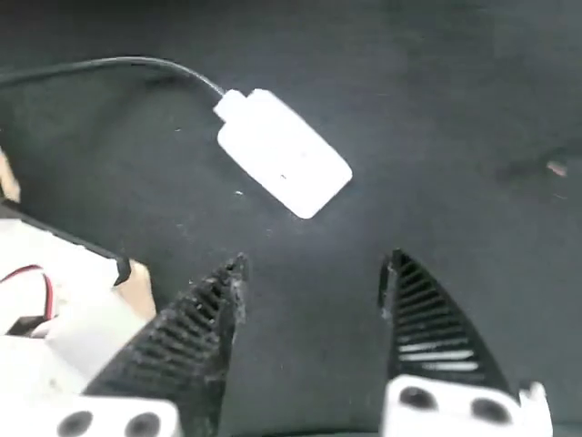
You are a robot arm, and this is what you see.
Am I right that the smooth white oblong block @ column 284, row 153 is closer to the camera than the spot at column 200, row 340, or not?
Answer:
no
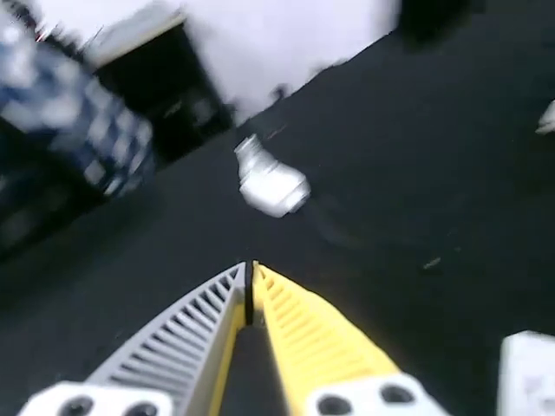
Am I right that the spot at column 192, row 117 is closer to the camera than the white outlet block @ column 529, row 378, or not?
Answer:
no
